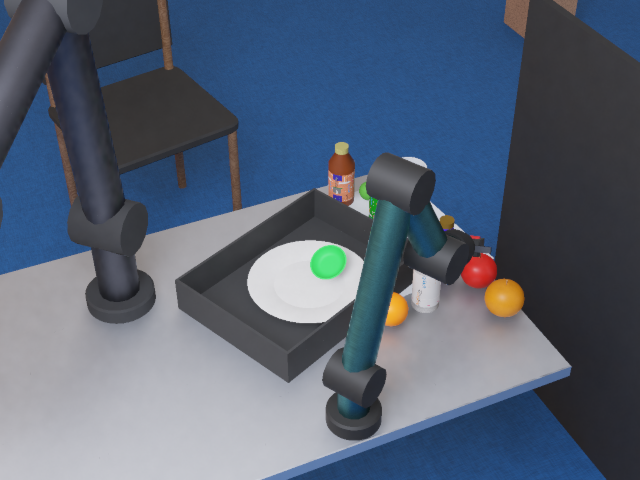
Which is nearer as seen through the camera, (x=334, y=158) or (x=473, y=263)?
(x=473, y=263)

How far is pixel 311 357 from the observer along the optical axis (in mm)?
1890

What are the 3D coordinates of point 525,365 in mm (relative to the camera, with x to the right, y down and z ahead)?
(382, 233, 1899)

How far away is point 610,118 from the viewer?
212.6 cm

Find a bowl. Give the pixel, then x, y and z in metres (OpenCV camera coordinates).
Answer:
[328, 262], at (0.017, 0.046, 2.096)

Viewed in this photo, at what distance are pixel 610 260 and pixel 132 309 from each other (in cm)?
104.9

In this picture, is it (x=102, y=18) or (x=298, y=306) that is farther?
(x=102, y=18)

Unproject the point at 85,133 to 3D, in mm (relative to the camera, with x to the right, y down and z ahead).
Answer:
(-395, -179, 1723)

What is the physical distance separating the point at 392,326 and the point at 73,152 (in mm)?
685

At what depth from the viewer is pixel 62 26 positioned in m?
1.55

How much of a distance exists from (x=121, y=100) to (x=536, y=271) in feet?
4.36

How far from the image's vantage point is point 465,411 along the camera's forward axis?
1840 millimetres

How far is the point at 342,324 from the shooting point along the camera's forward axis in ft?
6.32

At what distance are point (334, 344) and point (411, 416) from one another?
0.22m

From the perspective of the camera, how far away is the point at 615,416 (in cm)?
241.7

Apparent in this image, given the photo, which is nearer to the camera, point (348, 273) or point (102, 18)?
point (348, 273)

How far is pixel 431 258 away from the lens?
1651 millimetres

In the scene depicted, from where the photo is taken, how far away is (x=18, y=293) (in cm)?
206.2
